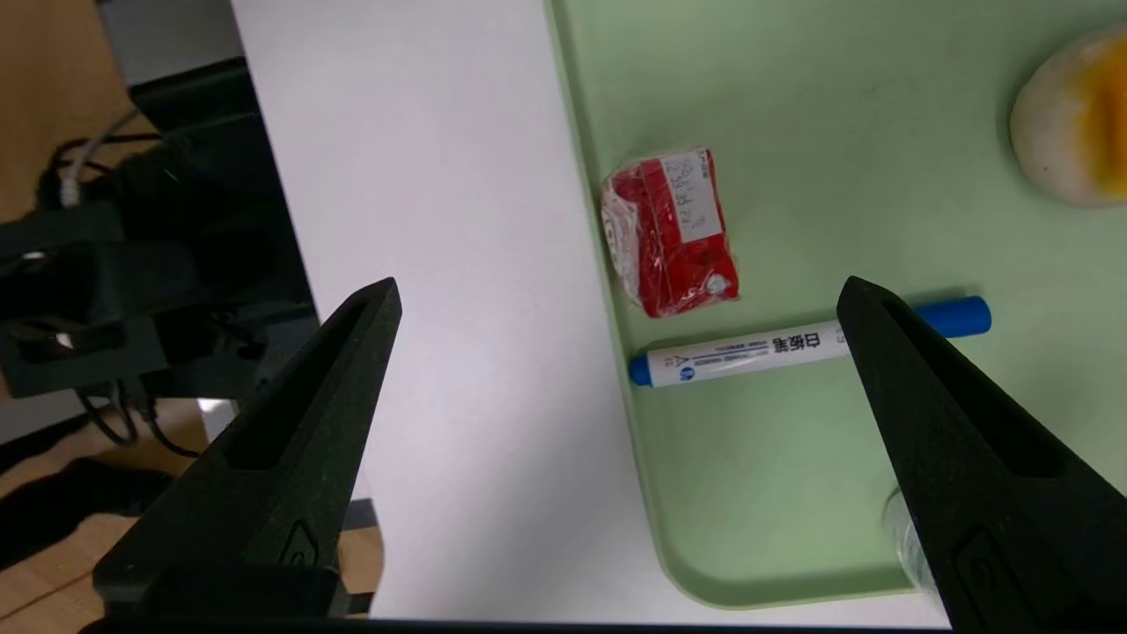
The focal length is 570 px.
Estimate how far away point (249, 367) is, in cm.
41.4
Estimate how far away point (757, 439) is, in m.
0.263
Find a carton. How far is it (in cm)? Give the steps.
Location: (669, 233)
Edge pixels: (650, 157), (683, 312)
Apparent size = √((683 - 650)² + (312 - 157)²) = 158 px
Actual size ≈ 4.5 cm
Distance from the camera = focal length × actual size / apparent size = 570 × 4.5 / 158 = 16.2 cm
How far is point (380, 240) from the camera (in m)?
0.269
